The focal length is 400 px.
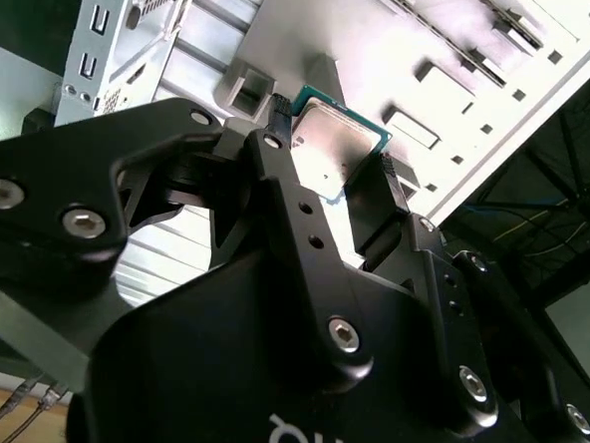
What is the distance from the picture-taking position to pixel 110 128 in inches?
3.43

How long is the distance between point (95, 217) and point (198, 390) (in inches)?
1.33

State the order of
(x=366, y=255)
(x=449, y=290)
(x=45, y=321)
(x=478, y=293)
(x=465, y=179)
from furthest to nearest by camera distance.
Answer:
(x=465, y=179)
(x=366, y=255)
(x=478, y=293)
(x=449, y=290)
(x=45, y=321)

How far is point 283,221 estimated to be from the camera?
85mm

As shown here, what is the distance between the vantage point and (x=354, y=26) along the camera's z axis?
32.1cm

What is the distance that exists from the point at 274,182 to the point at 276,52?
27.4 cm

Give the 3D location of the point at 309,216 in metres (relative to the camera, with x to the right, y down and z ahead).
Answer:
(0.003, -0.001, 0.090)

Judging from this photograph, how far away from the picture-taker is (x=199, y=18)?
32.1 cm

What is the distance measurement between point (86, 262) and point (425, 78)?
1.098ft

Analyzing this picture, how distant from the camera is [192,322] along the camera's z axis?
2.53 inches

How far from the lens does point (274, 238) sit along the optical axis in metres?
0.09

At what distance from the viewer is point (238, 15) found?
0.32 m

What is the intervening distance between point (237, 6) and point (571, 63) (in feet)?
0.97

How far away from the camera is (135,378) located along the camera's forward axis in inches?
2.13

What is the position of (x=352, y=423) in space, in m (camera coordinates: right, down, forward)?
(0.009, 0.033, 0.064)

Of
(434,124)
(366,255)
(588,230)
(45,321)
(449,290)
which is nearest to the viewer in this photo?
(45,321)

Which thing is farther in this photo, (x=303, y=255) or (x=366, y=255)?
(x=366, y=255)

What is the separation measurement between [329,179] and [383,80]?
22.5cm

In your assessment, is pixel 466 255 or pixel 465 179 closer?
pixel 466 255

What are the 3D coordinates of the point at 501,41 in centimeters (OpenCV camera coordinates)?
(17.5, -15.2, 32.8)

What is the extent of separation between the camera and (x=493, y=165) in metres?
0.41

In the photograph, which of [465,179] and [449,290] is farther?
[465,179]

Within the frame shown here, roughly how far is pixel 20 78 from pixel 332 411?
0.22 metres
